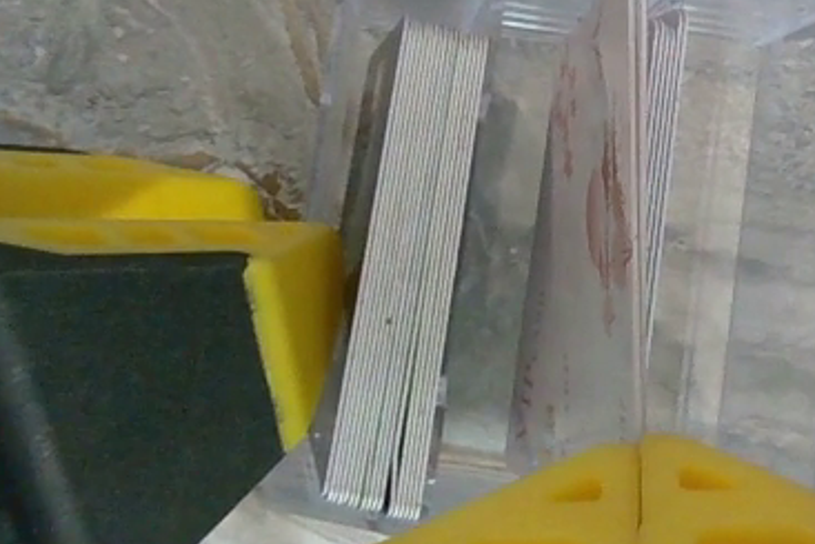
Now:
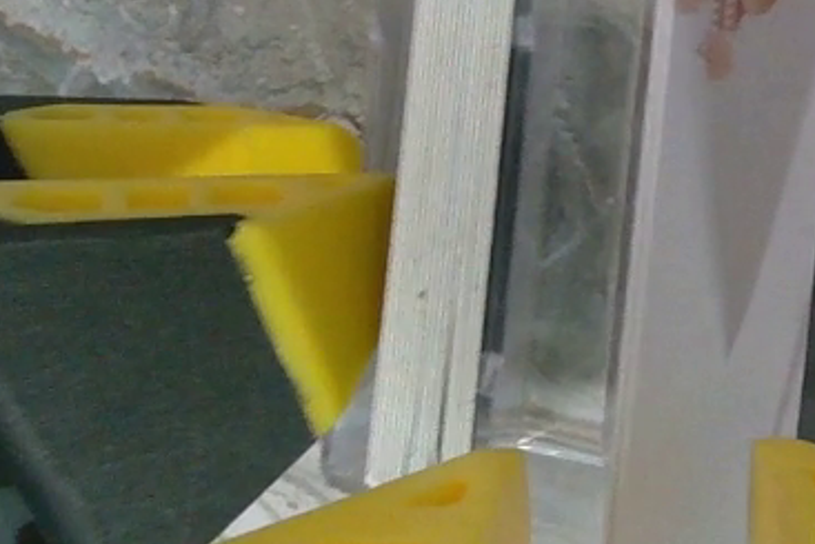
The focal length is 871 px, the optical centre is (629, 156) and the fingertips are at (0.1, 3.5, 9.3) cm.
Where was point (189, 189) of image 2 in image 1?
[168, 229]
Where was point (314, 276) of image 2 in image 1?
[295, 307]
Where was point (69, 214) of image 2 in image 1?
[87, 247]
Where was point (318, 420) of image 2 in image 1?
[289, 436]
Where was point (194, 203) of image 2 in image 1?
[185, 241]
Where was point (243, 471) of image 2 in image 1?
[223, 486]
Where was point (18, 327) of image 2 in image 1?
[62, 349]
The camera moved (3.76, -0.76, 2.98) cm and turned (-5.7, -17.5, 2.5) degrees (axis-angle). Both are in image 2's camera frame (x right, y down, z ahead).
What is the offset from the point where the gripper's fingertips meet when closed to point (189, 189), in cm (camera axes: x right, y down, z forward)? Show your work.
Match in image 1: (168, 229)
Lens distortion: small
Corrected for the turn = (168, 229) rotated by (5.7, 17.5, -2.5) degrees = (472, 151)
Parallax in x = 472 - 189 = 283 px
Pixels from centre = 472 - 629 = -157 px
Depth = (focal length * move right - pixels from centre * move ahead) / parallax = (871 * 3.76 - (-157) * 2.98) / 283 = (3274.96 - (-467.86)) / 283 = 3742.82 / 283 = 13.2 cm
Right of the camera = (x - centre x) * depth / focal length = (189 - 629) * 13.2 / 871 = -6.7 cm
Down from the camera = (y - centre y) * depth / focal length = (189 - 156) * 13.2 / 871 = 0.5 cm
Offset = (right, down, depth) - fingertips = (-6.7, 0.5, 13.2) - (0.1, 3.5, 9.3) = (-6.8, -3.0, 3.9) cm
Between the fingers? no
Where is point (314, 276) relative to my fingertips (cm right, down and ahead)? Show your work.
Match in image 1: (295, 307)
Lens distortion: small
Corrected for the turn = (295, 307) rotated by (5.7, 17.5, -2.5) degrees = (583, 219)
Parallax in x = 583 - 314 = 269 px
Pixels from centre = 583 - 629 = -46 px
Depth = (focal length * move right - pixels from centre * move ahead) / parallax = (871 * 3.76 - (-46) * 2.98) / 269 = (3274.96 - (-137.08)) / 269 = 3412.04 / 269 = 12.7 cm
Right of the camera = (x - centre x) * depth / focal length = (314 - 629) * 12.7 / 871 = -4.6 cm
Down from the camera = (y - centre y) * depth / focal length = (276 - 156) * 12.7 / 871 = 1.7 cm
Offset = (right, down, depth) - fingertips = (-4.6, 1.7, 12.7) - (0.1, 3.5, 9.3) = (-4.7, -1.8, 3.4) cm
Between the fingers? no
